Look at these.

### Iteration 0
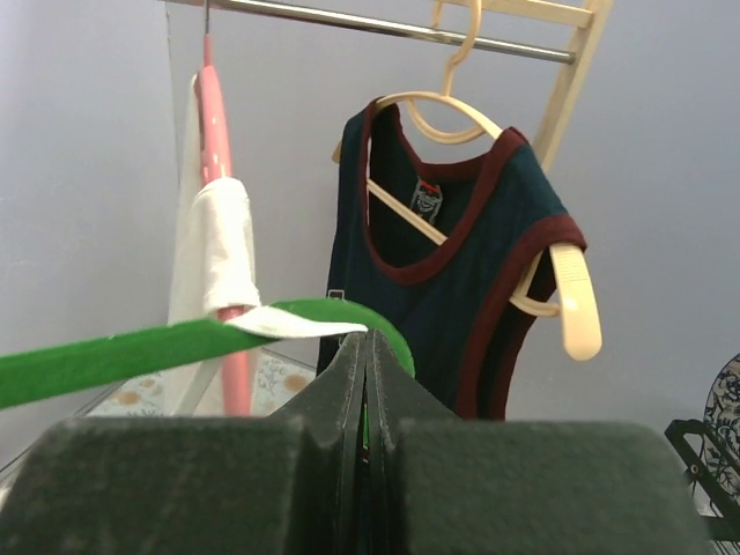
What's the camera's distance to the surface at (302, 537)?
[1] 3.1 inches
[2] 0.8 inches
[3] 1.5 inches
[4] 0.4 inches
[3] 1.5 inches

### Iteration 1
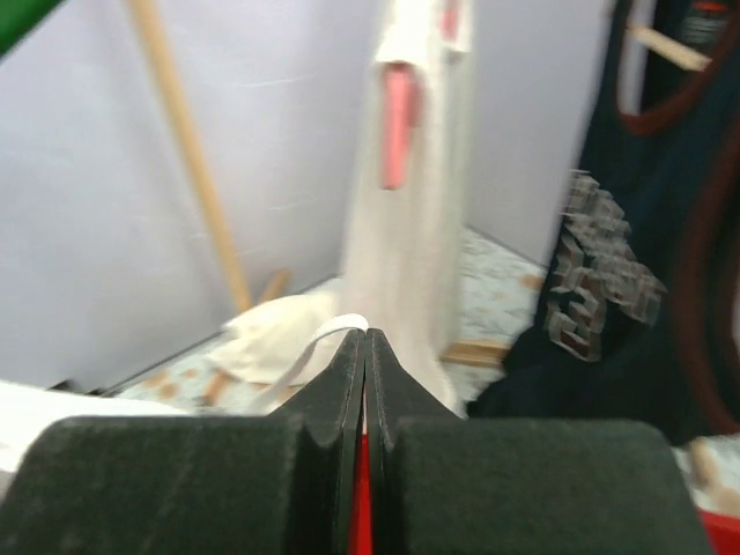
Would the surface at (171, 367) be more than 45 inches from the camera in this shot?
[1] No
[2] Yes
[1] No

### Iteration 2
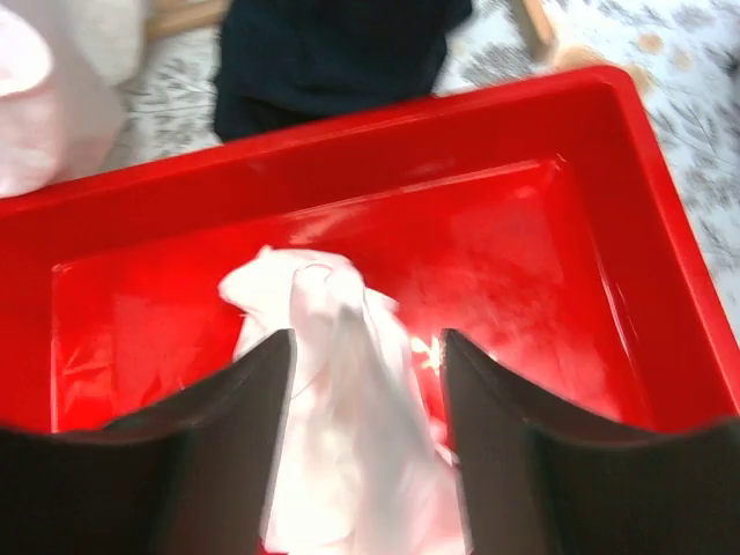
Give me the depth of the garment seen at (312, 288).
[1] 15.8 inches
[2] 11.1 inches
[2] 11.1 inches
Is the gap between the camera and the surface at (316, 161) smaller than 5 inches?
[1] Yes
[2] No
[2] No
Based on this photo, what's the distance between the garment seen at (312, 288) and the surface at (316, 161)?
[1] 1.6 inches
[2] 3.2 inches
[2] 3.2 inches
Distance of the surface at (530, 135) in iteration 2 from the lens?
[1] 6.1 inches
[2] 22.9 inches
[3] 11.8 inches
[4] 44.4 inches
[3] 11.8 inches
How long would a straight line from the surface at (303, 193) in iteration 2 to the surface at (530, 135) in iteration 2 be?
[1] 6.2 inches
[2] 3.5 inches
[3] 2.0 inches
[1] 6.2 inches
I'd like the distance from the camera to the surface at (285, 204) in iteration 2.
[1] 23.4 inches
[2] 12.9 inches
[2] 12.9 inches
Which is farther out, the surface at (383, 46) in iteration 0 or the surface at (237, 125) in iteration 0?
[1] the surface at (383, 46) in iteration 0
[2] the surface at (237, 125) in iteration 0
[2] the surface at (237, 125) in iteration 0
